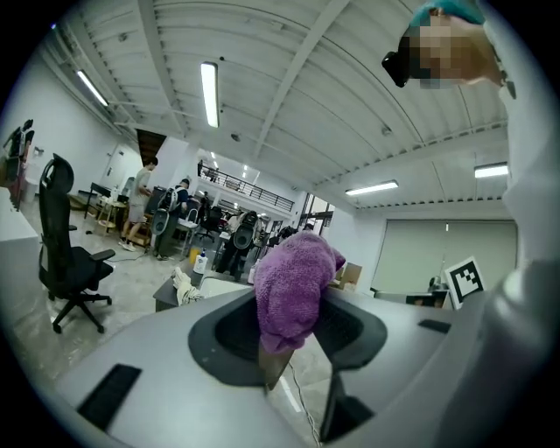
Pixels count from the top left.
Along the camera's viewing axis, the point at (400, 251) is 2.84 m out.
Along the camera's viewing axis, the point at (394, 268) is 2.86 m out.
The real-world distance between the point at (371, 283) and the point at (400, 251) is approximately 1.25 m.
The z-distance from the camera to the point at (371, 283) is 3.28 m.
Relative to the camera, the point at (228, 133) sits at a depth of 2.41 m.
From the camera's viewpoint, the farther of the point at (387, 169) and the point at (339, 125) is the point at (387, 169).
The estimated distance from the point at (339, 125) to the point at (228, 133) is 2.23 m.
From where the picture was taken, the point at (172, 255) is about 2.29 m away.
